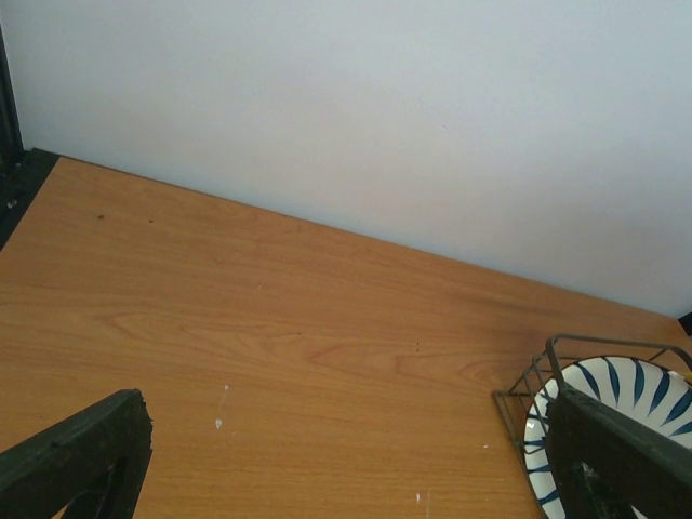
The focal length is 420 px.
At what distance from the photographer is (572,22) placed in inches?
16.38

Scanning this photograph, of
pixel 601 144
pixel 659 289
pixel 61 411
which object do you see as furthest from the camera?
pixel 659 289

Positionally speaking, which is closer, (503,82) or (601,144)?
(503,82)

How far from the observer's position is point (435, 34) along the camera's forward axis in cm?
41.9

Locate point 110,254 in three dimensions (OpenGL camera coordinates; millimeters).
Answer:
(-241, 6, -438)

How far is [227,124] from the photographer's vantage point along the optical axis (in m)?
0.48

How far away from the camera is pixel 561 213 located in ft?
2.04

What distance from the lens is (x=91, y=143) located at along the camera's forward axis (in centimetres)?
49.4

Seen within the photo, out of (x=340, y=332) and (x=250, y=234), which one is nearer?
(x=340, y=332)

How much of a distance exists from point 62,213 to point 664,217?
0.81 metres

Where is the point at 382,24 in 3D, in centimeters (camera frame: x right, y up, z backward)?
(3.9, 23.1, -41.0)

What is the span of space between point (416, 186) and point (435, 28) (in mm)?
201

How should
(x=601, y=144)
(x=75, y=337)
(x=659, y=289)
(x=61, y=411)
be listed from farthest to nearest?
(x=659, y=289) → (x=601, y=144) → (x=75, y=337) → (x=61, y=411)

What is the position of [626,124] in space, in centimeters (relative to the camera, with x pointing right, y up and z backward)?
(34.7, 16.6, -51.0)

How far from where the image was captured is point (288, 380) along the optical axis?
1.419 feet

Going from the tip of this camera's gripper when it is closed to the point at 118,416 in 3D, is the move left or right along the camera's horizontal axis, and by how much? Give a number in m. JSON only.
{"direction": "left", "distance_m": 0.045}

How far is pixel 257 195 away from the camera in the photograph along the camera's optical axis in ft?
1.86

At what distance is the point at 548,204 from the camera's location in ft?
1.99

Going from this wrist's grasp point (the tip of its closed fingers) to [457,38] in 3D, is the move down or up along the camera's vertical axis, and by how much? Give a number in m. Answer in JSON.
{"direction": "up", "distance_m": 0.259}

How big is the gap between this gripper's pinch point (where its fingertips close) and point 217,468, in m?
0.32

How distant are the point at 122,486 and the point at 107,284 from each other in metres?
0.38

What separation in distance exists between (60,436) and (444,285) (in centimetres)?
59.0

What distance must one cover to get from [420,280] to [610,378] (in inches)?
10.14

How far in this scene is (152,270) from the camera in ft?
1.46

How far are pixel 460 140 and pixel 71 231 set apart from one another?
44.8 cm

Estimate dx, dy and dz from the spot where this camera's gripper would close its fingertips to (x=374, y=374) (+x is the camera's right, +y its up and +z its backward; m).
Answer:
(0.035, -0.094, -0.384)

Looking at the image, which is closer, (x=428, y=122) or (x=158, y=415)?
(x=158, y=415)
